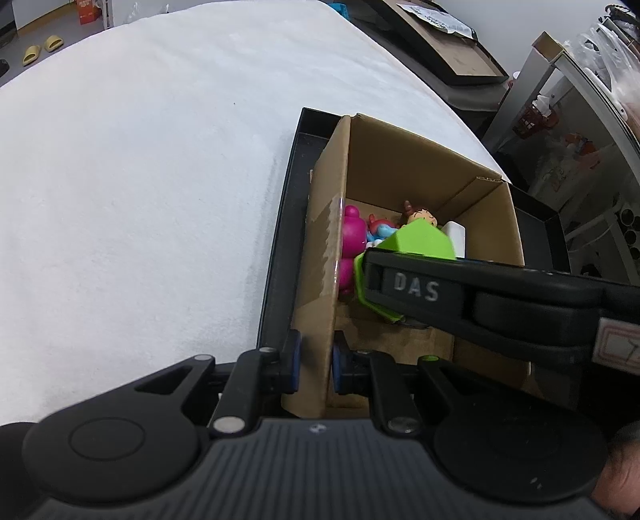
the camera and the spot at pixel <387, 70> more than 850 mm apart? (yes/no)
No.
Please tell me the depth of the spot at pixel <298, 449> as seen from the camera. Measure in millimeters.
Close to 52 mm.
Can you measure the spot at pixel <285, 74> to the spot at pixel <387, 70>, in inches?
The distance is about 7.2 in.
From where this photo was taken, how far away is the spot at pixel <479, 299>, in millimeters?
Close to 79 mm.
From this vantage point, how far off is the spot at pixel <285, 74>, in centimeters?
33.5 cm.
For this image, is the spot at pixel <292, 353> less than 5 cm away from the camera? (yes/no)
No.
